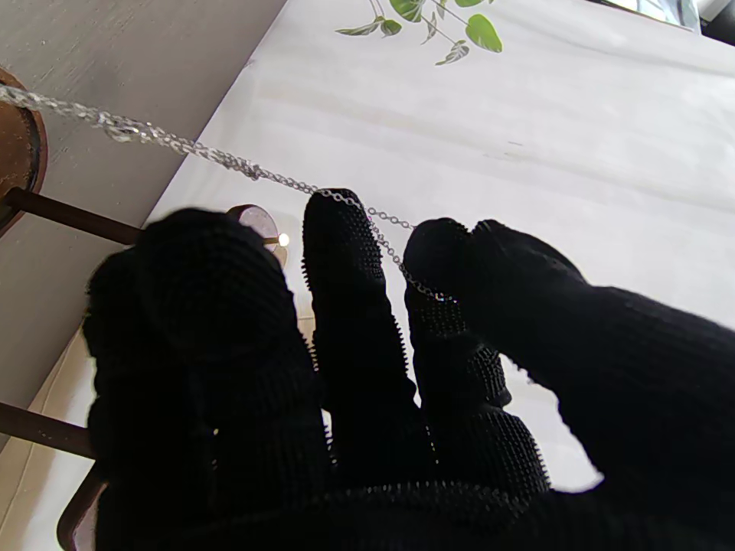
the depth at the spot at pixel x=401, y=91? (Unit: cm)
Approximately 69.0 centimetres.
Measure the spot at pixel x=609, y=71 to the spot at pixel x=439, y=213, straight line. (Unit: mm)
About 508 millimetres apart.
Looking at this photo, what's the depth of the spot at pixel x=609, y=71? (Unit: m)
It's about 0.791 metres away.
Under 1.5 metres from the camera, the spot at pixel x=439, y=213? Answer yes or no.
yes
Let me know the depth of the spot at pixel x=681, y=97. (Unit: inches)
I'd say 31.0 inches.
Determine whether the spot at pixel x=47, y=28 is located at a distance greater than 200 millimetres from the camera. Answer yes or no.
yes
